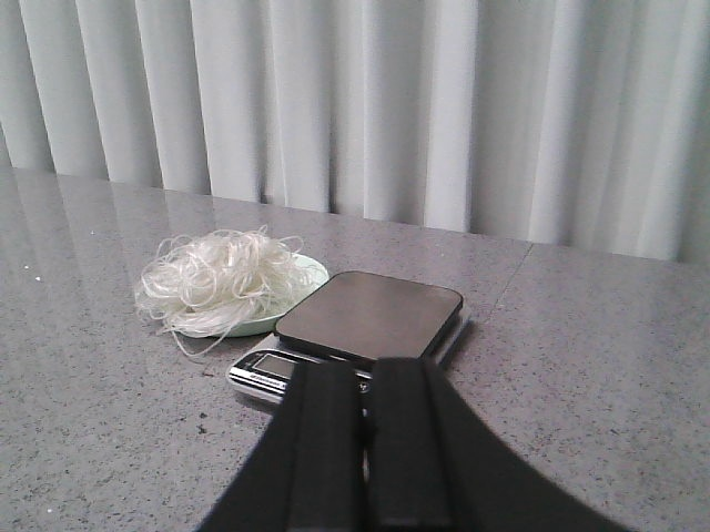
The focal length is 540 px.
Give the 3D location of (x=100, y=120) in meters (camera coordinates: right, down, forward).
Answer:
(-0.481, -0.255, 1.055)

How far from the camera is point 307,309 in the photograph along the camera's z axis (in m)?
0.498

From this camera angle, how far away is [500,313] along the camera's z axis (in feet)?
1.840

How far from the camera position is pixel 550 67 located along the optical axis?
66.1 centimetres

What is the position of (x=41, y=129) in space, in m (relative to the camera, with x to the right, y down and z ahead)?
(-0.657, -0.263, 1.168)

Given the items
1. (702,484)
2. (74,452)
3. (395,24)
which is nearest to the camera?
(702,484)

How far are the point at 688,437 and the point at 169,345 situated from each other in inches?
16.95

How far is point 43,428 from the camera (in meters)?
0.410

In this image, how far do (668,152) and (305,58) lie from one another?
498 mm

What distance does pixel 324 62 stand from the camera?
813 mm

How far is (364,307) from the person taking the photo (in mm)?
499

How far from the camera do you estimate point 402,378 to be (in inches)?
4.07

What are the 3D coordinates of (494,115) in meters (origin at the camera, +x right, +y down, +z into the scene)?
(0.192, -0.185, 0.737)

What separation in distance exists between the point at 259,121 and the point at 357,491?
89.0 cm

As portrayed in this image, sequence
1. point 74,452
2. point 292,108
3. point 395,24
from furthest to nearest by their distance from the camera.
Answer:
1. point 292,108
2. point 395,24
3. point 74,452

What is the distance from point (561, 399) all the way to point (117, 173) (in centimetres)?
96.1

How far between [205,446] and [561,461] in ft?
0.804

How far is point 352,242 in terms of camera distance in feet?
2.485

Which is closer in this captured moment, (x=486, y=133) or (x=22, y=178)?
(x=486, y=133)

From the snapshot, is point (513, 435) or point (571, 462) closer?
point (571, 462)

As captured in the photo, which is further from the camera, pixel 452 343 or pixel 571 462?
pixel 452 343

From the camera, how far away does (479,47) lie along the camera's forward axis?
697mm

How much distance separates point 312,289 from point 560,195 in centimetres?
36.5
